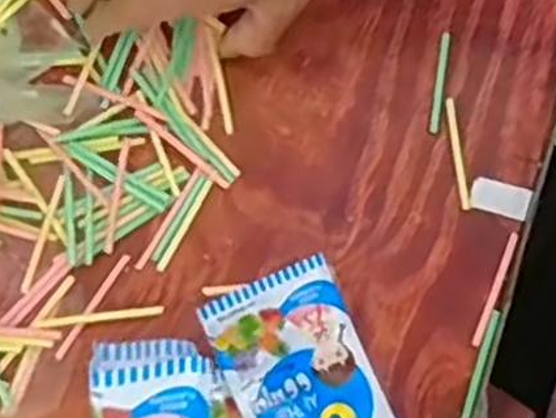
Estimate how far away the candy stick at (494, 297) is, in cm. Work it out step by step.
Edge pixels: (516, 232), (474, 347)
Real size ≈ 6.4 cm
Size in pixels = sqrt((516 - 474)^2 + (347 - 232)^2) = 122 px
Focal length ≈ 820 px
Distance from the camera = focal length * real size / size in pixels = 820 * 6.4 / 122 = 43.0 cm
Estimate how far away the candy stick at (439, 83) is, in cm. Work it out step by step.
Edge pixels: (446, 32), (433, 136)
Real size ≈ 5.8 cm
Size in pixels = sqrt((446 - 433)^2 + (136 - 32)^2) = 105 px
Distance from the camera = focal length * real size / size in pixels = 820 * 5.8 / 105 = 45.3 cm
